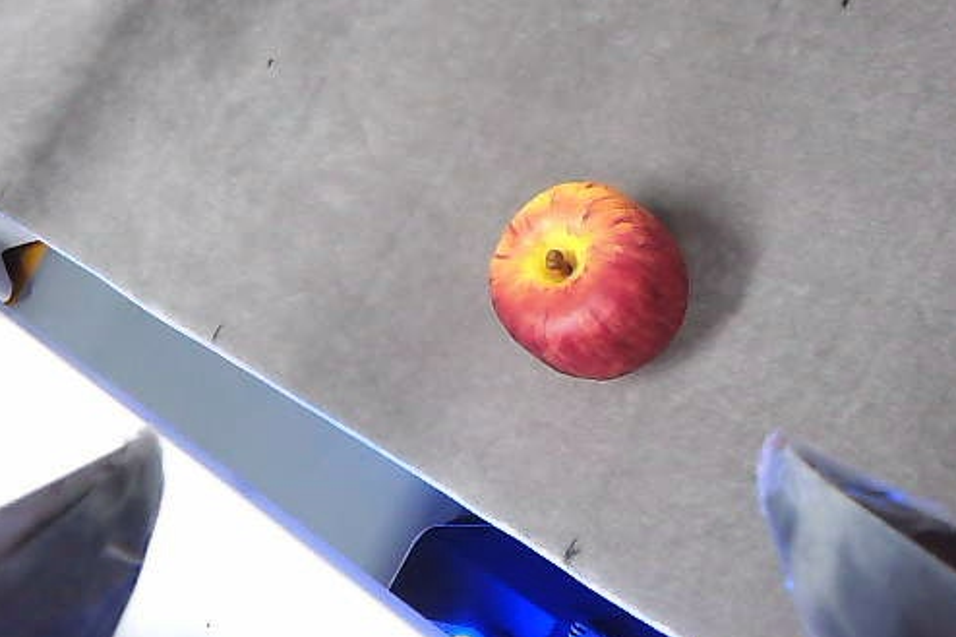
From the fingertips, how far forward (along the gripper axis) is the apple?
16.6 centimeters.

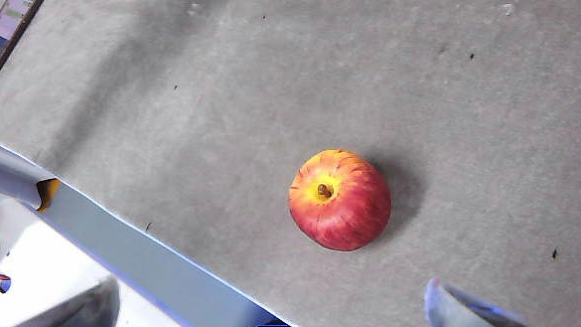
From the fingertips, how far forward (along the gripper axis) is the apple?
16.4 centimeters.

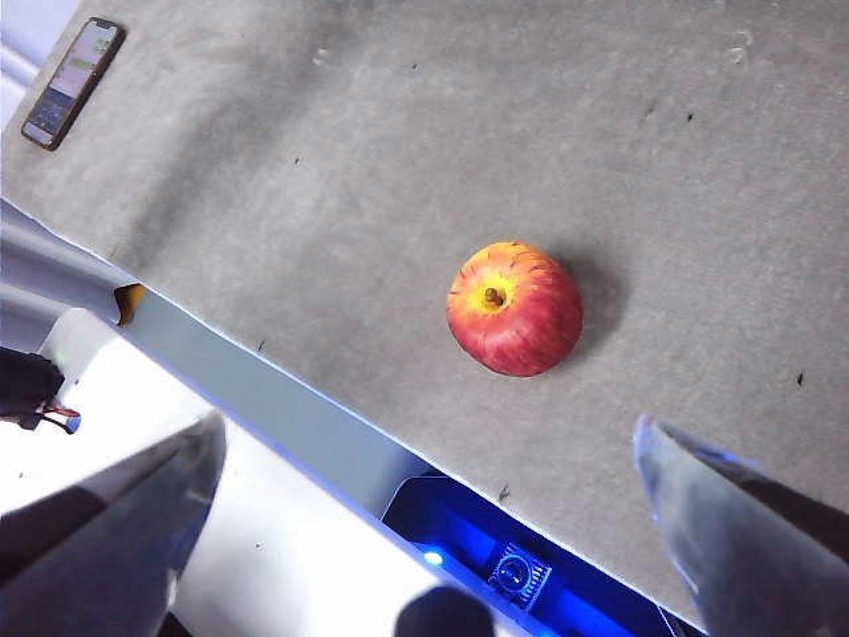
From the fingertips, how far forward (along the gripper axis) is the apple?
16.6 centimeters.

